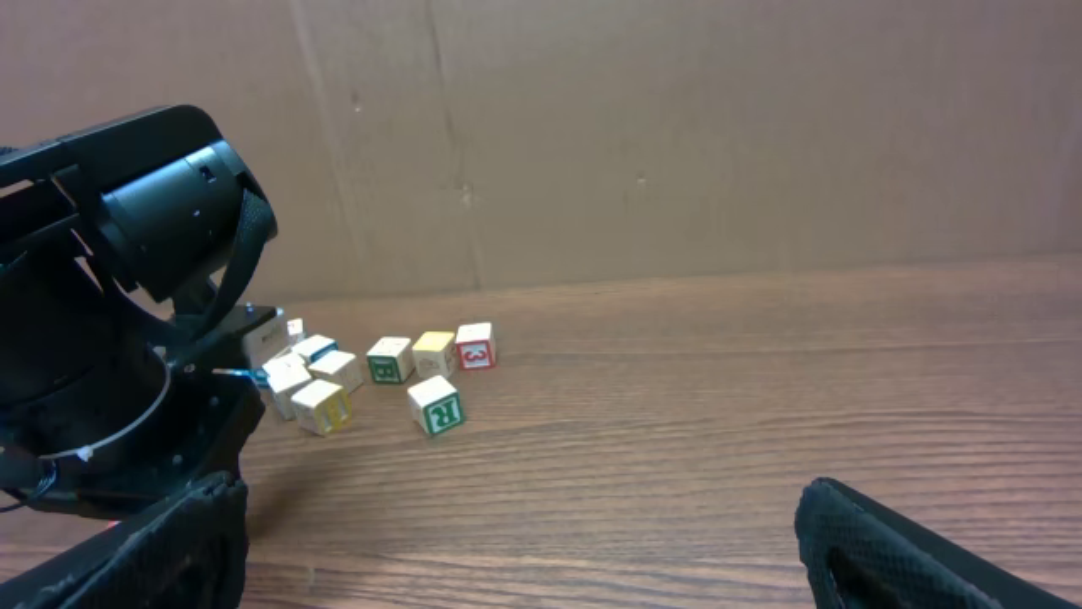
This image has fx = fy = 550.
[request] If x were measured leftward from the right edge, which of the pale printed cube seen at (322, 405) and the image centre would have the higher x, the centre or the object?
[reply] The object
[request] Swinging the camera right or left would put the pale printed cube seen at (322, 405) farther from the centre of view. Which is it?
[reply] Right
